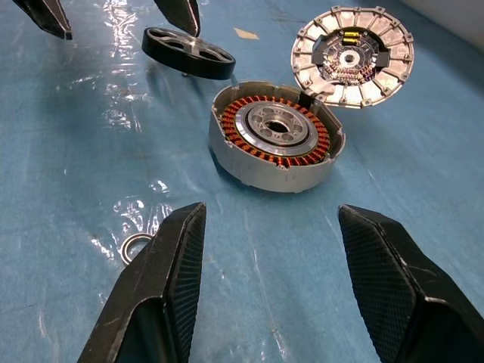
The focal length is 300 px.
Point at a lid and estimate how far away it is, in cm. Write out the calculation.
Pixel: (352, 56)
Endpoints: (291, 56), (413, 58)
Size in the image = sqrt((413 - 291)^2 + (58 - 56)^2) = 122 px
Actual size ≈ 8.9 cm
Depth = focal length * actual size / size in the image = 300 * 8.9 / 122 = 21.9 cm
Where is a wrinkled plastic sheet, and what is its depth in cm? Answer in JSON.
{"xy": [104, 151], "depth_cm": 20.9}
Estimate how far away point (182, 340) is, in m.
0.069
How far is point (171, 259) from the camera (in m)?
0.069
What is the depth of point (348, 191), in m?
0.227
